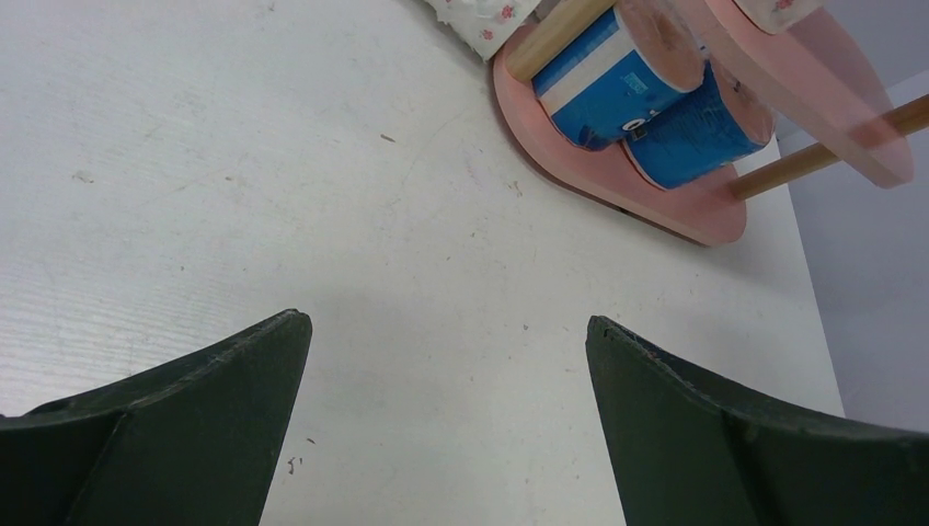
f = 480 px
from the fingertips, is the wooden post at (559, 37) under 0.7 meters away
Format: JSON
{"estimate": true}

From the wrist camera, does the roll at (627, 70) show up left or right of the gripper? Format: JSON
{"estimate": "right"}

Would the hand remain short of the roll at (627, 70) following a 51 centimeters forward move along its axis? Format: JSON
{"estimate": false}

